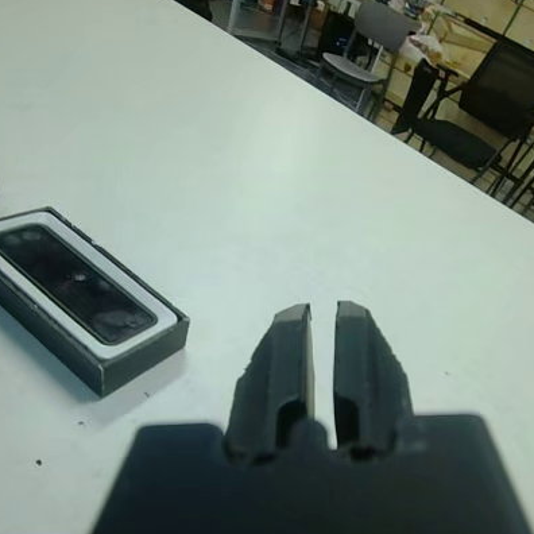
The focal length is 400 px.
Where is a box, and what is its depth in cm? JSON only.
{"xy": [101, 320], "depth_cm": 18.0}
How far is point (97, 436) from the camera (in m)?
0.166
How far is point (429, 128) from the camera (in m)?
2.004
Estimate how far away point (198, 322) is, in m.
0.229
